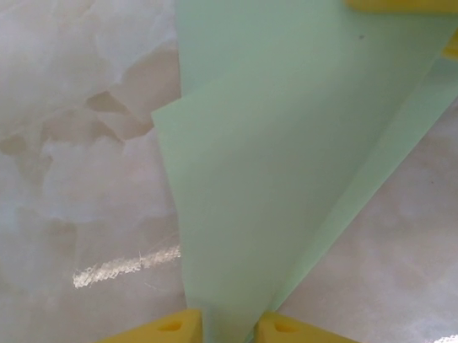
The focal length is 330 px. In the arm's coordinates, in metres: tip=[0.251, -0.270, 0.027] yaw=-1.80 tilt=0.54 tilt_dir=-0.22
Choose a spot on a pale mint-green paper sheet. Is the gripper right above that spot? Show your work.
Pale mint-green paper sheet: pixel (279, 149)
Where the gripper would land: (229, 313)
Gap right in the picture ~ 0.016 m
Gap up in the picture ~ 0.054 m
Picture right, in the arm's axes = (cos(yaw), sin(yaw)) = (cos(-1.80), sin(-1.80)) = (-0.227, -0.974)
Picture up, in the arm's axes = (-sin(yaw), cos(yaw)) = (0.974, -0.227)
Move = gap right * picture right + gap up * picture up = 0.016 * (-0.227, -0.974) + 0.054 * (0.974, -0.227) = (0.049, -0.028) m
Goal = tip + move = (0.251, -0.270) + (0.049, -0.028) = (0.300, -0.298) m
Length of the move = sqrt(0.049**2 + (-0.028)**2) = 0.056 m
Lined up (within 0.02 m)? 0.056 >= 0.02, so no
